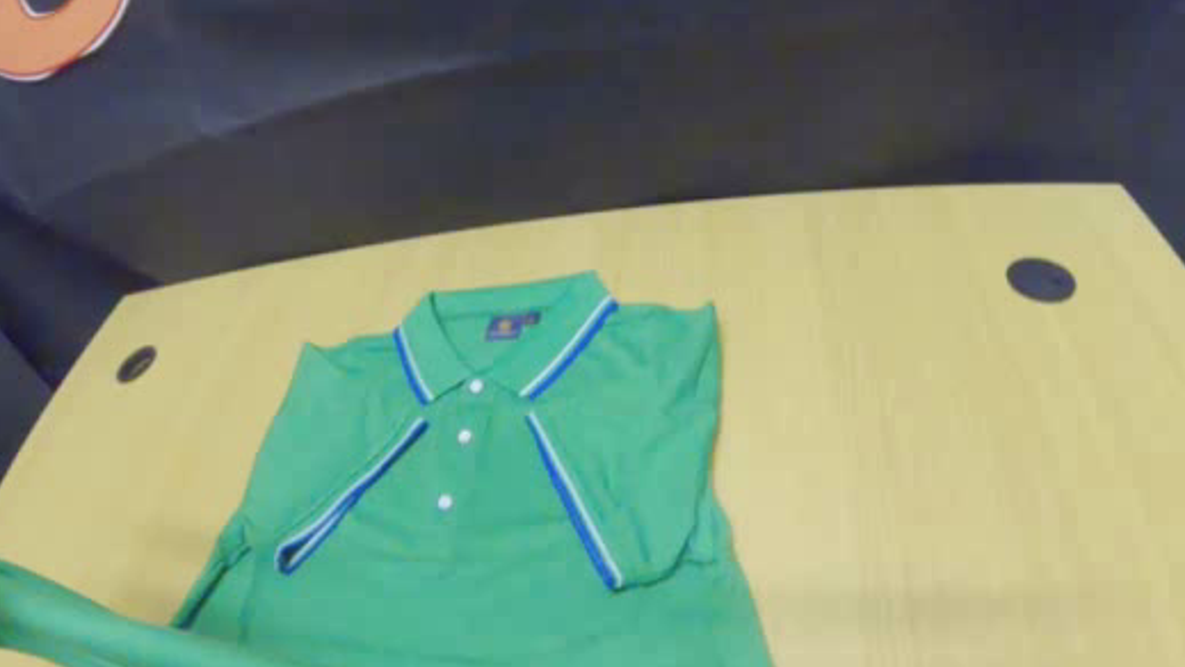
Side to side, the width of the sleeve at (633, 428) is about 10.6 centimeters.
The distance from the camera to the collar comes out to 55.9 centimeters.
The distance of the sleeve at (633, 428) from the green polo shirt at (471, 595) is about 15.4 centimeters.
